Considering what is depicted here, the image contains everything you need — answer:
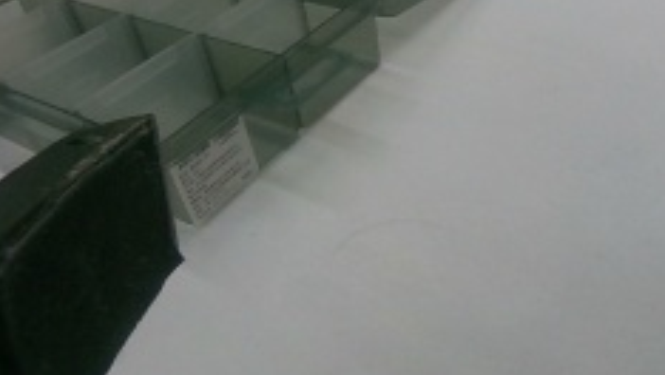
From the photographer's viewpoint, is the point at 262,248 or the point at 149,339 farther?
the point at 262,248

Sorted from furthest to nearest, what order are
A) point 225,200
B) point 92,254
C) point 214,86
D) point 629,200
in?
1. point 214,86
2. point 225,200
3. point 629,200
4. point 92,254

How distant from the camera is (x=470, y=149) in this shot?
9.92 inches

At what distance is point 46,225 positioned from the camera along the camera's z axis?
7.0 centimetres

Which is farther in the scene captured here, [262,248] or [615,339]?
[262,248]

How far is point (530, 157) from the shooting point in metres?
0.241

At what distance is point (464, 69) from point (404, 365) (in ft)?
0.526

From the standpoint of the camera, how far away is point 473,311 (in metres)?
0.195

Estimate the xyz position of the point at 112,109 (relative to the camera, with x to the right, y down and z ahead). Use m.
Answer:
(-0.084, -0.031, 0.254)

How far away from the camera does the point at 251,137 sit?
251mm

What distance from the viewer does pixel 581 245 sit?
0.669 feet

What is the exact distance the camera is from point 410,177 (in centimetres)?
24.7

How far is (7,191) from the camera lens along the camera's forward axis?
7.5cm

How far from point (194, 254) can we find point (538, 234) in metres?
0.125

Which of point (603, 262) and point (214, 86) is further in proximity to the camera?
point (214, 86)

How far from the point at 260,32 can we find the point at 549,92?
14.0 centimetres

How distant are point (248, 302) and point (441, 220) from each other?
0.240ft

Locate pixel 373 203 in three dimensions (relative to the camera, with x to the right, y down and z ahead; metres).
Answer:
(0.017, 0.006, 0.240)

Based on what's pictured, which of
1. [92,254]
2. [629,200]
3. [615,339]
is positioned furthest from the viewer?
[629,200]

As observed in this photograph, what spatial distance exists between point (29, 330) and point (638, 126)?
23.6cm

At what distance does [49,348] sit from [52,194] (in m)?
0.016

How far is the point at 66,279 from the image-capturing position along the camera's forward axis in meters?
0.073

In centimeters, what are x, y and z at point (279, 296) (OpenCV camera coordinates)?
(-1.7, 3.7, 21.6)
